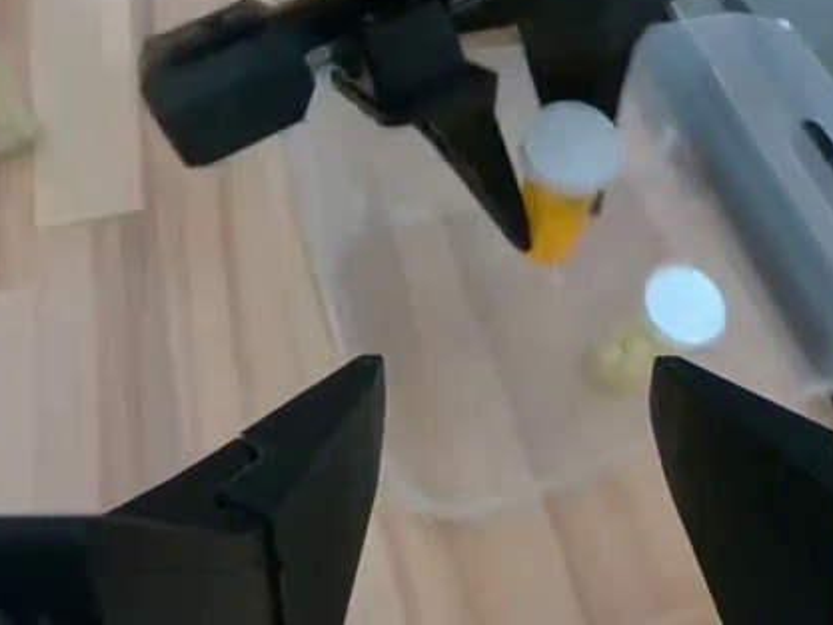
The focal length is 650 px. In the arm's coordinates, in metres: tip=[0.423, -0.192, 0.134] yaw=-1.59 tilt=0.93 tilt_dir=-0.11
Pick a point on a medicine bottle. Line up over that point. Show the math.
Medicine bottle: at (564, 182)
Going straight down, the gripper lands at: (451, 530)
Error right in the image ~ 0.019 m
Error up in the image ~ 0.071 m
Image right, in the arm's axes = (cos(yaw), sin(yaw)) = (cos(-1.59), sin(-1.59)) = (-0.019, -1.000)
Image up, in the arm's axes = (-sin(yaw), cos(yaw)) = (1.000, -0.019)
Move = error right * image right + error up * image up = 0.019 * (-0.019, -1.000) + 0.071 * (1.000, -0.019) = (0.071, -0.020) m
New position = tip + move = (0.423, -0.192) + (0.071, -0.020) = (0.494, -0.212) m
Distance to move = sqrt(0.071**2 + (-0.020)**2) = 0.074 m
Lined up to begin with (within 0.02 m)? 0.074 >= 0.02, so no
